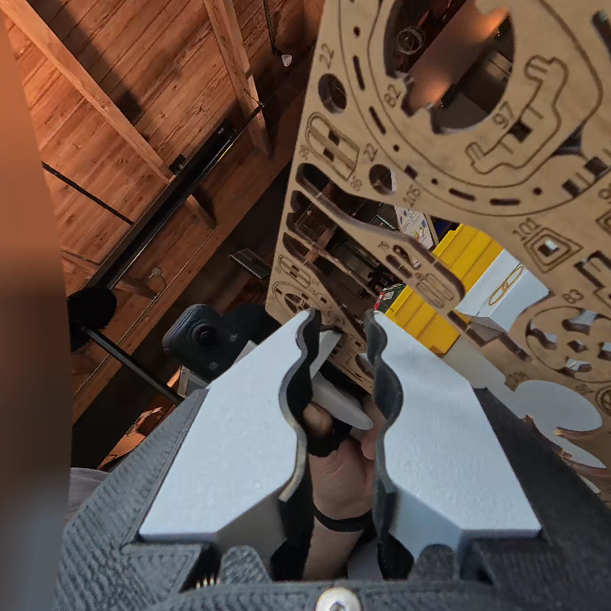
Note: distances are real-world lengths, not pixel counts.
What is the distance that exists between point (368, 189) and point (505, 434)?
6.2cm

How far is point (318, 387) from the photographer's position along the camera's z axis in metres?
0.189

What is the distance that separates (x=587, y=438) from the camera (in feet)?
0.306

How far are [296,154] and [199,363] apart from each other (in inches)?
8.48

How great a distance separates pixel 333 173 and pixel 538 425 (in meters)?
0.098

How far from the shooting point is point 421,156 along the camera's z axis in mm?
73

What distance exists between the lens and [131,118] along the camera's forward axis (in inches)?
145.61

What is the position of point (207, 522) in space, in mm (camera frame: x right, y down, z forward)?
(-16, 37, 63)

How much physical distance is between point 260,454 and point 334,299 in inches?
3.22

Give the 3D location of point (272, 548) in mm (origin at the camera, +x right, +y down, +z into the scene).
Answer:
(-6, 47, 71)

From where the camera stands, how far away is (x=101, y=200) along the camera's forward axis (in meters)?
3.902

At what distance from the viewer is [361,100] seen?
7.6 centimetres

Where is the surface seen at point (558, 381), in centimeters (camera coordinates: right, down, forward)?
(6.2, 1.9, 8.6)

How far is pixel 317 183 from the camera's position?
0.381ft

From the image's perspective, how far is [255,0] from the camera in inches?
156.80

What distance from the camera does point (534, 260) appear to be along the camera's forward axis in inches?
2.73
